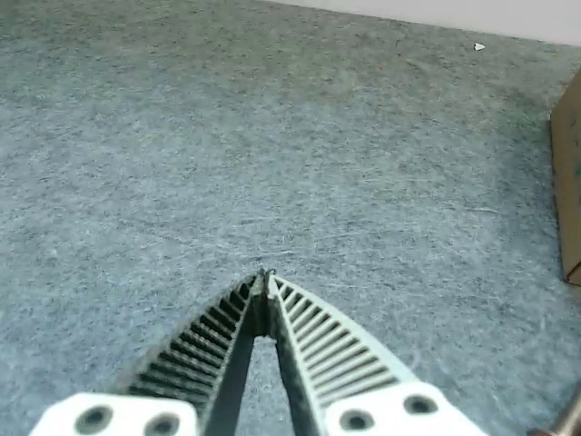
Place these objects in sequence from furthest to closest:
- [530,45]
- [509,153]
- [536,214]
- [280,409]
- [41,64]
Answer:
[530,45] > [41,64] > [509,153] > [536,214] > [280,409]

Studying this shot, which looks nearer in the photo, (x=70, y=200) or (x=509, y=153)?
(x=70, y=200)

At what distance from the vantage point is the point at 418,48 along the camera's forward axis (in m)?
0.374

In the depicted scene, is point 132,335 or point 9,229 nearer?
point 132,335

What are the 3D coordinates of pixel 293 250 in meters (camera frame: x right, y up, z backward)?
(0.002, -0.018, -0.234)

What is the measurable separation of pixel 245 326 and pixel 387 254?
140 millimetres

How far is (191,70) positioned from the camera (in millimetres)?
346

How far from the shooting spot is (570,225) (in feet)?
0.760

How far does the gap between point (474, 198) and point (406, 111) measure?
93 mm

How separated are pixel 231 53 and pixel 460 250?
258 millimetres

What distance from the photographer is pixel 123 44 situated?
0.370m

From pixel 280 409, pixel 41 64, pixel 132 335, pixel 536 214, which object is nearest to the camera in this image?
pixel 280 409

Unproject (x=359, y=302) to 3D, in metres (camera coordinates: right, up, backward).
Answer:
(0.036, -0.044, -0.214)

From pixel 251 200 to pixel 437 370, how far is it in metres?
0.140

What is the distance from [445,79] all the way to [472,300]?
20.6 cm

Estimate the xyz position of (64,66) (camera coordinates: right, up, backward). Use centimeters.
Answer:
(-19.2, 12.8, -34.7)

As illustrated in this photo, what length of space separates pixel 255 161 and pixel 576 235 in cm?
19.4

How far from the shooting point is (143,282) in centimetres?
22.0

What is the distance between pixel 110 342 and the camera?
0.654 ft

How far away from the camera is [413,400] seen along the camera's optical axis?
3.03 inches

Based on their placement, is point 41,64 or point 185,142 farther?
point 41,64

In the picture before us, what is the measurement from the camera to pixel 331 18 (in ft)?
1.333

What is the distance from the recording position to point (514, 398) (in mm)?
186
